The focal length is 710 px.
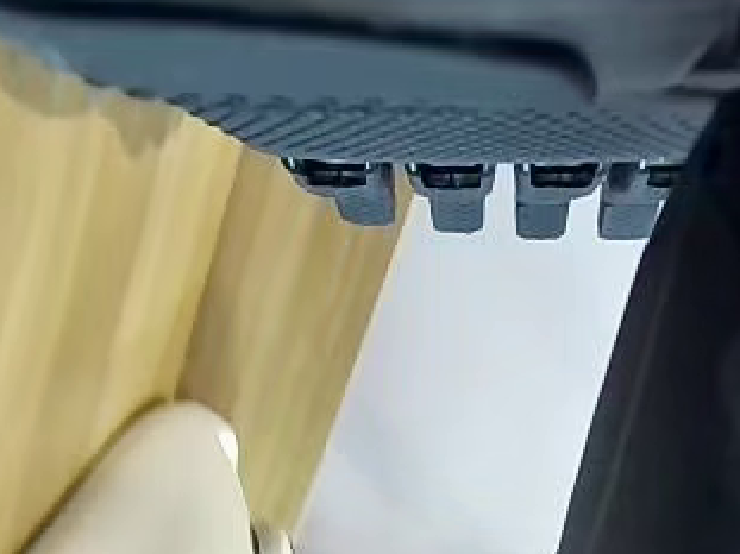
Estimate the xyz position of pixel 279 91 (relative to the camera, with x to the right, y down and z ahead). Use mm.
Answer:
(-8, -17, 69)

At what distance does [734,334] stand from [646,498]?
16 millimetres

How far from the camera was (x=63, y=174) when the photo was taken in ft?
0.560

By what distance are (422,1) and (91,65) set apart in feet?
0.106

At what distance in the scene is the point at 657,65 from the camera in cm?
5.3

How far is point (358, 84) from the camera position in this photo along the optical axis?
65mm

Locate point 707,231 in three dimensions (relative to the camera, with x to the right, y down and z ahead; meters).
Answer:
(0.026, -0.004, 0.050)

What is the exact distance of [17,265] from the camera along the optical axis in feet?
0.534

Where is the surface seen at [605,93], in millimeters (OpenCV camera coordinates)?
(20, -16, 59)

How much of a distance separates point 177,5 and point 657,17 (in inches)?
1.39

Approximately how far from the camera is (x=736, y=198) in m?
0.049

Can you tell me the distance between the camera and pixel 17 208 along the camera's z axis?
0.514 ft

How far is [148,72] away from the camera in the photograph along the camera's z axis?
0.221 ft

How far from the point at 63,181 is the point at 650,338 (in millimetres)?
147

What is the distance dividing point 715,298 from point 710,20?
2.0 centimetres

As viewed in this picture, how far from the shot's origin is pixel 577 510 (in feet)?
0.236

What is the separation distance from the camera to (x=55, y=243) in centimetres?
17.4

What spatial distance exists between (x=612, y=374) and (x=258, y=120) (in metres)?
0.046
